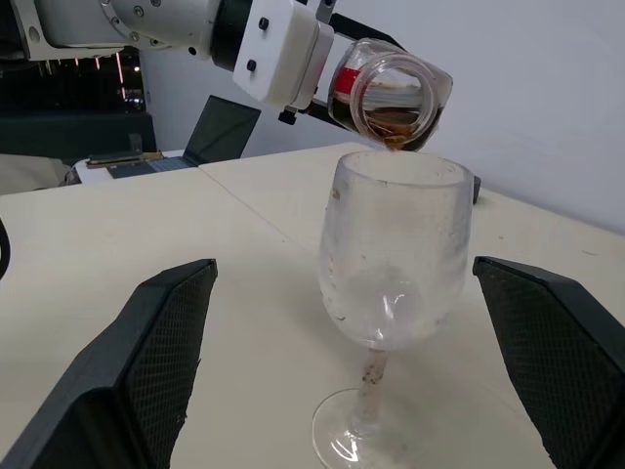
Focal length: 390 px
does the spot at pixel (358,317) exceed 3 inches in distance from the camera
Yep
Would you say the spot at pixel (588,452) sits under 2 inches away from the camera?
Nope
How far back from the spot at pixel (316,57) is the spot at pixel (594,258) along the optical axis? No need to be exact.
10 inches
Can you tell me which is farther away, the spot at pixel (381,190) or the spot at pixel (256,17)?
The spot at pixel (256,17)
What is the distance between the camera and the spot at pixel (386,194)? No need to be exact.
6 inches
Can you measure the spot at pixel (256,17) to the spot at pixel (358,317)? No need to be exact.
6 inches
